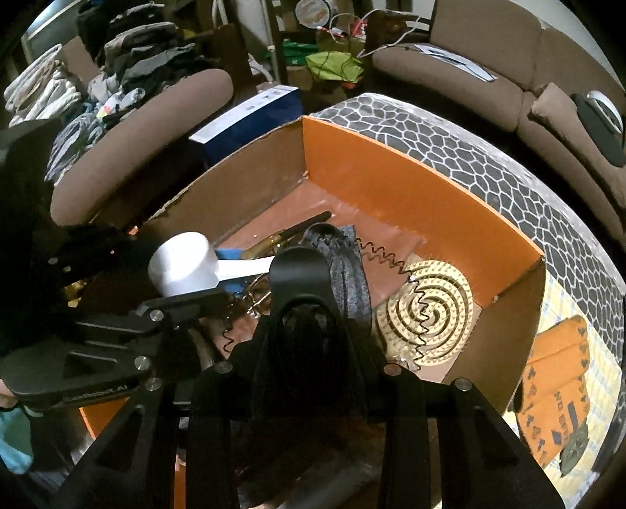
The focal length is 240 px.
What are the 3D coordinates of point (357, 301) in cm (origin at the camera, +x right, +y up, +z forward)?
(3.1, -2.5, 14.3)

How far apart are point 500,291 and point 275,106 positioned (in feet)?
2.643

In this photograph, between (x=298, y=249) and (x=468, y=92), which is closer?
(x=298, y=249)

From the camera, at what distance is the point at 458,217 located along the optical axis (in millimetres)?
151

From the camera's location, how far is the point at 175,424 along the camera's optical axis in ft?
0.200

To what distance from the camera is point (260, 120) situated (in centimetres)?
68.1

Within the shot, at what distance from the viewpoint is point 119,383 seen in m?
0.063

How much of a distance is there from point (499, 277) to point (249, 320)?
198 millimetres

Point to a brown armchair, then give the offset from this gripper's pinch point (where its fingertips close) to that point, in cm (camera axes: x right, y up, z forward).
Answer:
(141, 129), offset (-47.5, 40.8, 36.2)

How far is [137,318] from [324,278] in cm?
9.9

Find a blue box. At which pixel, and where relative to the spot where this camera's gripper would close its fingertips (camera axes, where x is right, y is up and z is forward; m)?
(250, 114), offset (-0.176, 0.487, 0.504)

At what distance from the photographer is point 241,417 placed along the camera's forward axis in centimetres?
6.2

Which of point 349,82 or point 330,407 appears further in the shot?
point 349,82

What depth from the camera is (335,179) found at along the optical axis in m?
0.222

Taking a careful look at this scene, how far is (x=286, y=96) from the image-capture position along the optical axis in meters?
0.690

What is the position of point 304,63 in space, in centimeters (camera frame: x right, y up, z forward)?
(-1.6, 115.1, 106.5)

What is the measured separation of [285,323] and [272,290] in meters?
0.020

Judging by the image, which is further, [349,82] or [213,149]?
[349,82]

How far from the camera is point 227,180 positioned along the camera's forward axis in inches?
7.31
